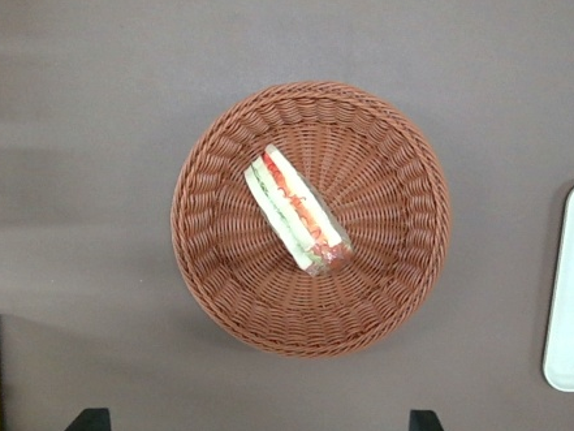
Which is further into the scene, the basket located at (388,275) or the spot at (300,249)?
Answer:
The basket located at (388,275)
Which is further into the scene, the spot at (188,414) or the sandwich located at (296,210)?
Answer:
The spot at (188,414)
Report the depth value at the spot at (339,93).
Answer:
About 51.5 centimetres
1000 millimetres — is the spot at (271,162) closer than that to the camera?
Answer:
Yes
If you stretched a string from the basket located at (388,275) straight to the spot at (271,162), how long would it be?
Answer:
About 18.7 centimetres
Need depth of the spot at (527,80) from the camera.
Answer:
About 56.6 centimetres
